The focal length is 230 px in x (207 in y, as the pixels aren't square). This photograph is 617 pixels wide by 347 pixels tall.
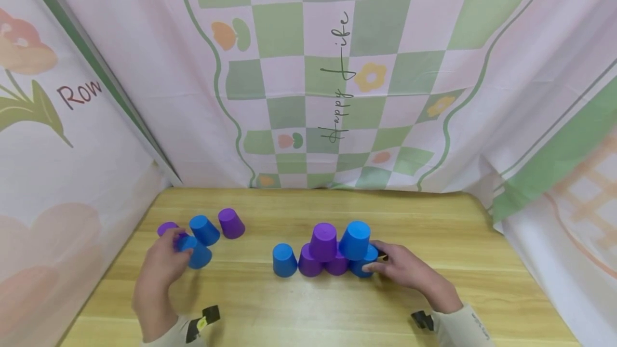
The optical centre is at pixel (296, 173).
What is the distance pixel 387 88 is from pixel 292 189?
1.411 feet

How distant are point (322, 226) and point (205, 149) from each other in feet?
1.353

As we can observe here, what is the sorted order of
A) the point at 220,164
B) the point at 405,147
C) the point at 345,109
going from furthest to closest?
the point at 220,164 > the point at 405,147 > the point at 345,109

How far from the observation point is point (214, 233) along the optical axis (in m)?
0.622

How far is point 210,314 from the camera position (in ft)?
1.323

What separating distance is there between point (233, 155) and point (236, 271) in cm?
33.9

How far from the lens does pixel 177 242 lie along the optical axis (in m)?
0.515

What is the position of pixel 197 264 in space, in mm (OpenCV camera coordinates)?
(-243, 247, 563)

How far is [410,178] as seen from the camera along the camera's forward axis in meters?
0.638

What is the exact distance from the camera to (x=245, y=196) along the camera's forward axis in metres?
0.745

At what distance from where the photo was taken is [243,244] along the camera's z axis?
615mm

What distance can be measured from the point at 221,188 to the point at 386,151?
0.537m

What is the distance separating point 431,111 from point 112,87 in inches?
28.52

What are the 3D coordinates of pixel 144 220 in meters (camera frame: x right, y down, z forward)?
(-0.439, 0.150, 0.662)

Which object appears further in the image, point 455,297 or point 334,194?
point 334,194

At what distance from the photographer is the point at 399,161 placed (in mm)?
635

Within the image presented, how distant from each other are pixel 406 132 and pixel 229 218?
49.1cm

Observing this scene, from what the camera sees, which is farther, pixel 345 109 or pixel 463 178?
pixel 463 178

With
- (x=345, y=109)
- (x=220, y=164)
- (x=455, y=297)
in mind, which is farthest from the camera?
(x=220, y=164)

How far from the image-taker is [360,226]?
17.45 inches

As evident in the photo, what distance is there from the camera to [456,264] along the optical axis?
544 mm

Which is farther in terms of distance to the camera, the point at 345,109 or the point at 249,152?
the point at 249,152

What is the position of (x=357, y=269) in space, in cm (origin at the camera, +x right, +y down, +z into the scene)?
(13.7, 24.4, 52.5)
